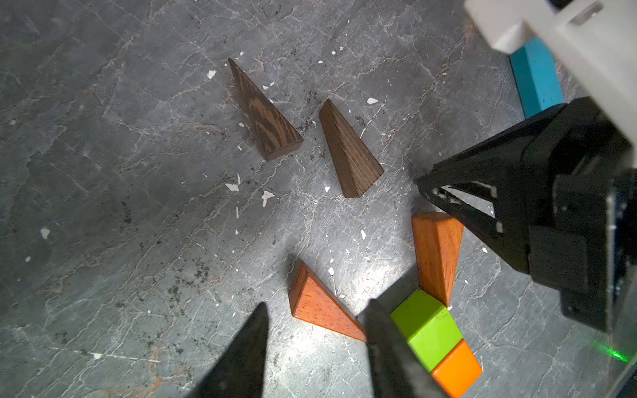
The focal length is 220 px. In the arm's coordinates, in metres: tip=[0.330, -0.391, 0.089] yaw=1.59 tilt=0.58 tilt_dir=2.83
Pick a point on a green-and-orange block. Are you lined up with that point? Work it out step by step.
Green-and-orange block: pixel (427, 327)
Going straight down, the gripper lands at: (303, 285)
Offset right in the image ≈ 0.085 m
Offset up in the image ≈ -0.033 m
Image right, in the arm's axes = (cos(yaw), sin(yaw)) = (cos(1.59), sin(1.59)) = (-0.019, 1.000)
Image up, in the arm's axes = (-sin(yaw), cos(yaw)) = (-1.000, -0.019)
Move = offset right · image right + offset up · image up = 0.085 · (-0.019, 1.000) + (-0.033) · (-1.000, -0.019) = (0.031, 0.086) m
Target = tip + move = (0.330, -0.391) + (0.031, 0.086) = (0.361, -0.305) m
Distance to move = √(0.031² + 0.086²) = 0.091 m
Lined up (within 0.02 m)? 0.091 ≥ 0.02, so no
